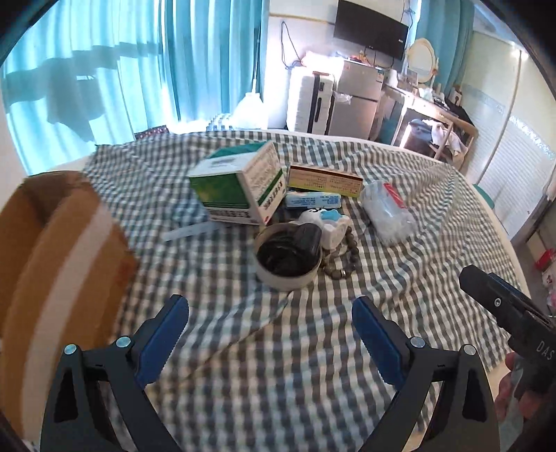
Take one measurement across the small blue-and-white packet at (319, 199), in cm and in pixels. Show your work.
Physical span: about 7.6 cm
Endpoints: (285, 199), (341, 199)
Span in pixels = 341 - 285 = 56 px
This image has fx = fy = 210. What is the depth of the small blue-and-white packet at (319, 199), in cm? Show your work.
Distance from the camera = focal length * physical span / span in pixels = 210 * 7.6 / 56 = 28.5 cm
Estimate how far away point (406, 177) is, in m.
0.350
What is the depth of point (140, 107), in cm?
121.4
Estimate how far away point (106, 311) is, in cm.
17.5
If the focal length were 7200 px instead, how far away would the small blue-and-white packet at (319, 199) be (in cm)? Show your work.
Distance from the camera = focal length * physical span / span in pixels = 7200 * 7.6 / 56 = 977.1 cm
